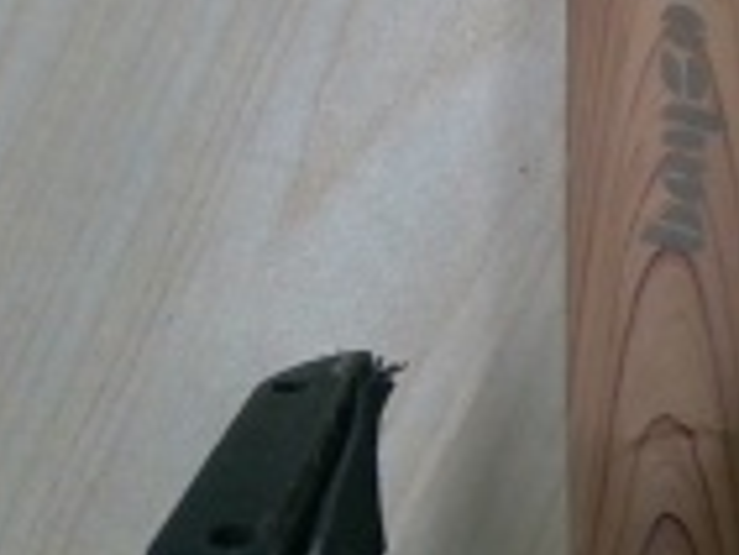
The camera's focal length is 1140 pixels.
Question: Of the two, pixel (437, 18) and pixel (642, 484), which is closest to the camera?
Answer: pixel (642, 484)

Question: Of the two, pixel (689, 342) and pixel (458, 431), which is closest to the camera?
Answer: pixel (689, 342)

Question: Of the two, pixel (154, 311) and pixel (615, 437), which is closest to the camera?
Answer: pixel (615, 437)

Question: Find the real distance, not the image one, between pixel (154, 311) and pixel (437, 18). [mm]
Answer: approx. 51 millimetres

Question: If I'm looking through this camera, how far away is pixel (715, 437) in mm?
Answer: approx. 115 millimetres

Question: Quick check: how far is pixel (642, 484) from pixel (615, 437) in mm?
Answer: approx. 6 millimetres

